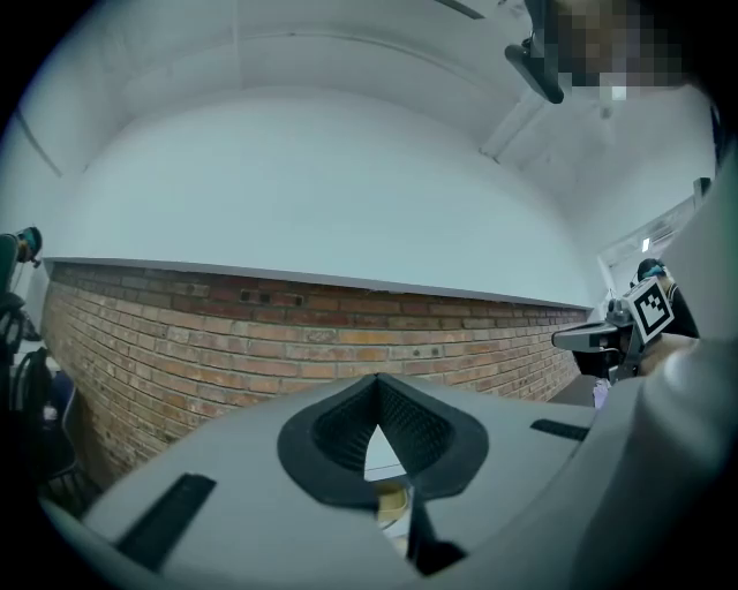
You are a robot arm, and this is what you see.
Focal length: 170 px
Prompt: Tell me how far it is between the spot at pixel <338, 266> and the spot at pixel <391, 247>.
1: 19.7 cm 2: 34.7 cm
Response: 1

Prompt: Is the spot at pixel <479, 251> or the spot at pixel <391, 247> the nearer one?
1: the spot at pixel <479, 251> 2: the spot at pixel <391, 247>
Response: 2

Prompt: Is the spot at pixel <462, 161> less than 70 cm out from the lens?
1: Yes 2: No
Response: 2

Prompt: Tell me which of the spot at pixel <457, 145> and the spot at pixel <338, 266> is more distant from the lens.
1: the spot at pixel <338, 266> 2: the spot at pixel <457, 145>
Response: 2

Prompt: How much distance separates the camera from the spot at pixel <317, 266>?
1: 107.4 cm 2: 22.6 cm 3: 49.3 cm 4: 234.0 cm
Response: 3

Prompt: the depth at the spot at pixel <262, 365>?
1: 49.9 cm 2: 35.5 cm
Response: 1

